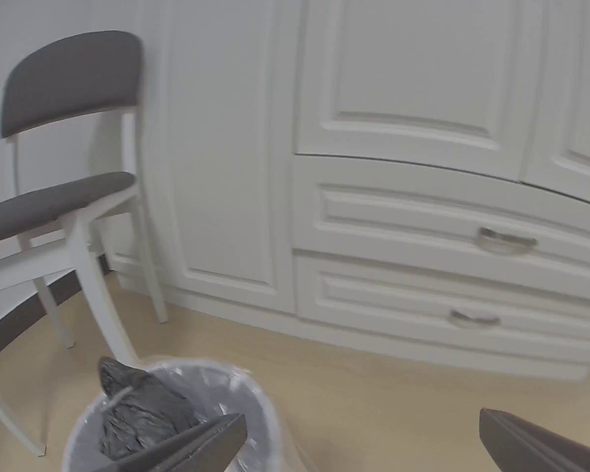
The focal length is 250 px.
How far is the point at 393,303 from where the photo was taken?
0.483 meters

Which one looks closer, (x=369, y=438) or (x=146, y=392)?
(x=146, y=392)

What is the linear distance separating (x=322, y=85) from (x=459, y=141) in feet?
0.808

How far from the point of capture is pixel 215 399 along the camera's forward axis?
0.258 metres

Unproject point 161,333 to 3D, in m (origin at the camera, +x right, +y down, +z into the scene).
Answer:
(-0.400, 0.261, 0.687)

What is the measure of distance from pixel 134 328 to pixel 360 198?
752 mm

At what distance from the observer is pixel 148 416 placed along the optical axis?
0.190m

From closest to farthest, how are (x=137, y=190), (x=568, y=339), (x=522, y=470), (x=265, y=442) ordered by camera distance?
(x=522, y=470)
(x=265, y=442)
(x=568, y=339)
(x=137, y=190)

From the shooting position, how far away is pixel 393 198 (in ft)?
1.355

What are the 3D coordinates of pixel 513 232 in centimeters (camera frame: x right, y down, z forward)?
(35.7, -2.3, 32.6)

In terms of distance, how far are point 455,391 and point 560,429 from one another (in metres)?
0.267

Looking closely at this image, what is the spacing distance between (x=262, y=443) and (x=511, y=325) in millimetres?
518

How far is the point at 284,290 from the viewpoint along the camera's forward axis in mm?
591

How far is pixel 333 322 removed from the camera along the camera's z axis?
565 millimetres

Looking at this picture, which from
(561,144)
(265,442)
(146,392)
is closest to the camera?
(265,442)

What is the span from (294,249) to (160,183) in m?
0.399

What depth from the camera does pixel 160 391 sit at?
22.6 centimetres

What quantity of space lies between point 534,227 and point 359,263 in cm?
33.2

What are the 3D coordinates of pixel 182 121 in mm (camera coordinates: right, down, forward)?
(-260, -262, 564)

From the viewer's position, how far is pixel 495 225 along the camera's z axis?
340 millimetres

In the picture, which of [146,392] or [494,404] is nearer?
[146,392]

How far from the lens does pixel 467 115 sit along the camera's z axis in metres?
0.335

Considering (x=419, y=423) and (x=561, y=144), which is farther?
(x=419, y=423)
